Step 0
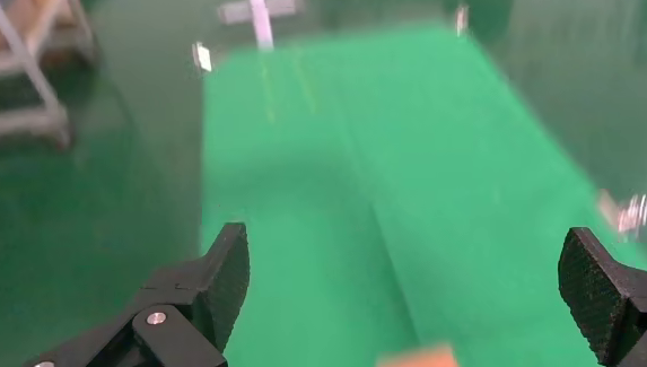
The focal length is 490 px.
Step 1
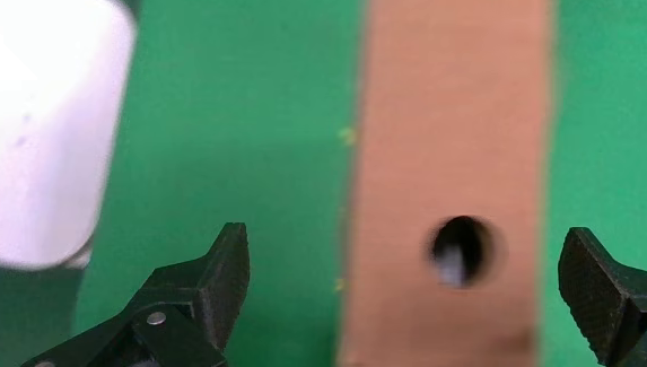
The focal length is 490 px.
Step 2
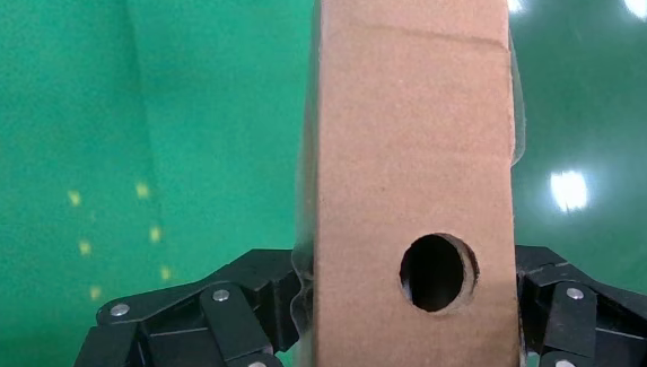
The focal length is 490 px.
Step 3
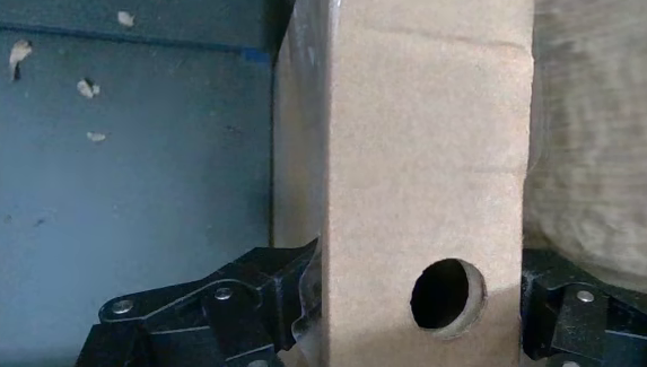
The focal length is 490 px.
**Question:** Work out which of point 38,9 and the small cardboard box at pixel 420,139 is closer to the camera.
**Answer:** small cardboard box at pixel 420,139

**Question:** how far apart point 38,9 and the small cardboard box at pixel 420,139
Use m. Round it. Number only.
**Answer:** 0.21

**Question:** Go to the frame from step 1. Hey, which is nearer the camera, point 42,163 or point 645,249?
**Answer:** point 645,249

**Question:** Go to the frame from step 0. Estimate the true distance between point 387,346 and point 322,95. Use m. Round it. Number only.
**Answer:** 0.57

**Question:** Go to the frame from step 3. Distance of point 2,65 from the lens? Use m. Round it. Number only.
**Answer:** 0.25

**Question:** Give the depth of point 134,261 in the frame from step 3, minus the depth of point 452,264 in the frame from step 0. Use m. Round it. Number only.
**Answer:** -0.38

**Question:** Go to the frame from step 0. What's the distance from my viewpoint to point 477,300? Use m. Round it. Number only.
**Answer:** 0.60

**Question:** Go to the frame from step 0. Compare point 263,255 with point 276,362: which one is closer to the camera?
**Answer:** point 276,362

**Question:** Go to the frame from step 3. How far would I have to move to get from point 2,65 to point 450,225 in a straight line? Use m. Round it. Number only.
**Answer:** 0.23

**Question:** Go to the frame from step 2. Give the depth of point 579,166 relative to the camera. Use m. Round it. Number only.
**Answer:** 0.73

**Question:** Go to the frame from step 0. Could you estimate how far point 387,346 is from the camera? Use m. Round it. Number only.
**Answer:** 0.59

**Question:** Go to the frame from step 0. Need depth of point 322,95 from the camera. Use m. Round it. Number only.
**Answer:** 1.01

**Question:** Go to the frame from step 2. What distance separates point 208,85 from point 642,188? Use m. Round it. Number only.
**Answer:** 0.68

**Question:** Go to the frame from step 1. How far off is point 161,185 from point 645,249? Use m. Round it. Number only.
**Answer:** 0.38

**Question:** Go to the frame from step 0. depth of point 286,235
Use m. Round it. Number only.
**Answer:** 0.75

